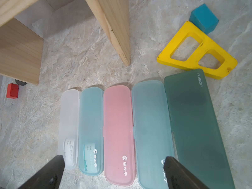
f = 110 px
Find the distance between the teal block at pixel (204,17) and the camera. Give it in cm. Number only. 24.1
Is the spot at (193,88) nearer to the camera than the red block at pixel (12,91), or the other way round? spot at (193,88)
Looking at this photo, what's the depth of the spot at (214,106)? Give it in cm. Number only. 23.0
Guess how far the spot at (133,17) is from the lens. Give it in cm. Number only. 32.2
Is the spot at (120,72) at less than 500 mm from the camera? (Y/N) Y
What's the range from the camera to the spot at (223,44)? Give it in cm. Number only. 24.6
